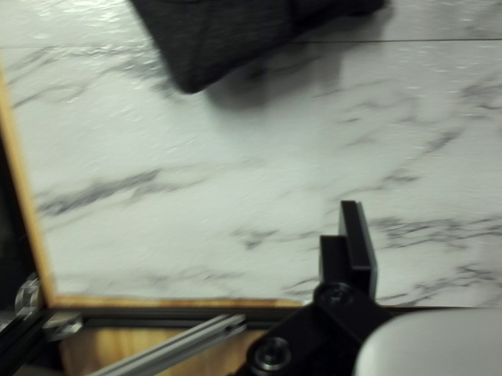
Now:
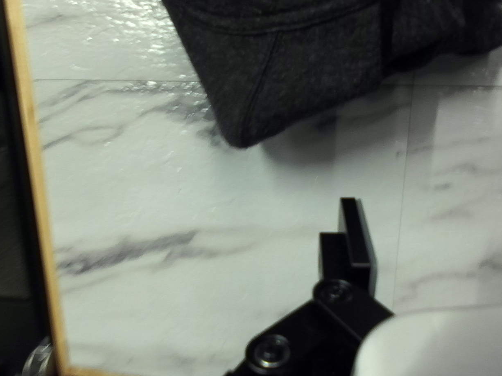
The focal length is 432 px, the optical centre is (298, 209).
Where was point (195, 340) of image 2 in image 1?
[164, 261]
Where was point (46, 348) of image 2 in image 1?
[34, 282]
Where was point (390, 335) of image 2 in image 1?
on the gripper
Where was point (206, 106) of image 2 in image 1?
[156, 64]
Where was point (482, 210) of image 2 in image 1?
[381, 137]
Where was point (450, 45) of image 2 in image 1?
[342, 9]
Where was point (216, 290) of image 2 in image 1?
[178, 218]
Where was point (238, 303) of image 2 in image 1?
[198, 227]
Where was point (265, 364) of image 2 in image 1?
on the gripper
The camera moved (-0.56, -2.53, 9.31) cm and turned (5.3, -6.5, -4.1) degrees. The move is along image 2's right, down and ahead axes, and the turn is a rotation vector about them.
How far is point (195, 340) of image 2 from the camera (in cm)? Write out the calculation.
Same point in image 1: (164, 261)
Lens distortion: small
Without the rotation = (164, 261) rotated by (-5.3, 6.5, 4.1) degrees = (210, 292)
Parallax in y = 292 − 340 = -48 px
Pixels from centre = 292 − 209 = 83 px
Depth = (focal length × move down − pixels from centre × move ahead) ÷ parallax = (432 × (-2.53) − 83 × 9.31) ÷ (-48) = (-1092.96 − 772.73) ÷ (-48) = -1865.69 ÷ (-48) = 38.9 cm
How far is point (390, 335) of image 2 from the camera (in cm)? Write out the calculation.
Same point in image 1: it moves with the camera, so can't triangulate
Depth ≈ 7.6 cm
